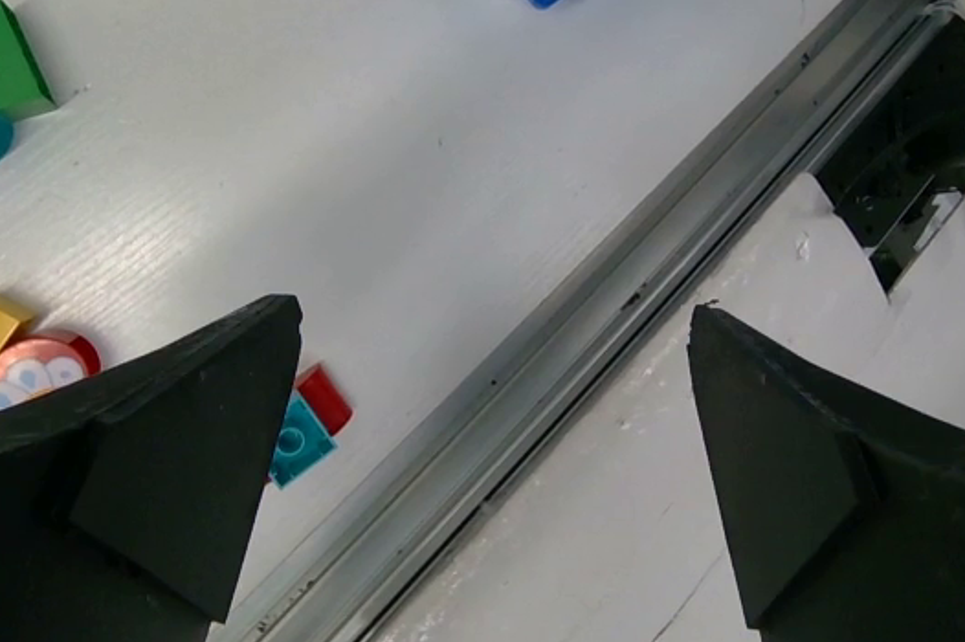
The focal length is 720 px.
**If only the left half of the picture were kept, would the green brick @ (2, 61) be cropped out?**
no

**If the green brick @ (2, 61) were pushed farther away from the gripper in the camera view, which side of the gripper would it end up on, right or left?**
left

